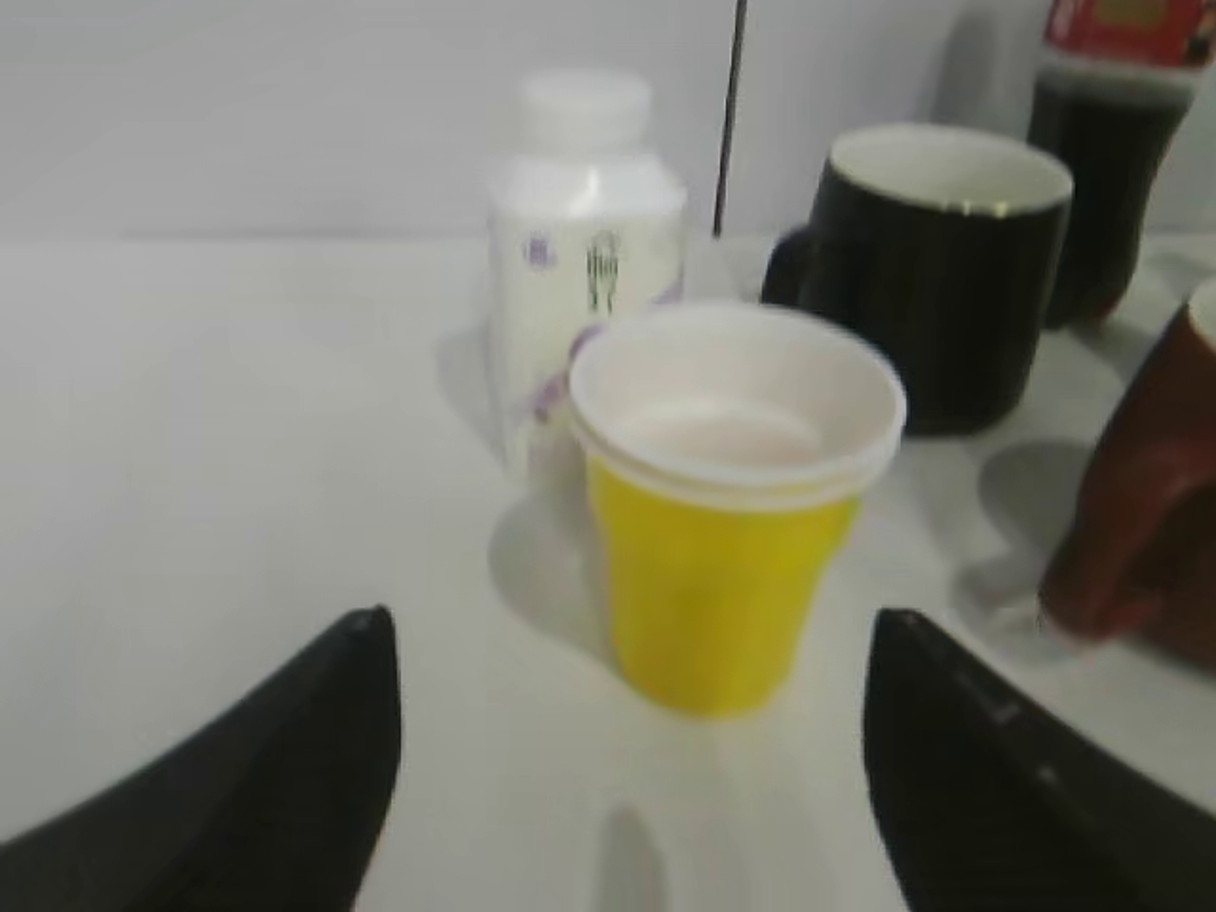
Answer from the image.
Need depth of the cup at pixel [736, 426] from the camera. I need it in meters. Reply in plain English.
The cup at pixel [736, 426] sits 0.232 m from the camera.
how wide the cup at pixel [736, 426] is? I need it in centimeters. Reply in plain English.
The width across the cup at pixel [736, 426] works out to 6.4 cm.
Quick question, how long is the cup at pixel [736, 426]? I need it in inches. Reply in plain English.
Based on the photo, the length of the cup at pixel [736, 426] is estimated at 3.7 in.
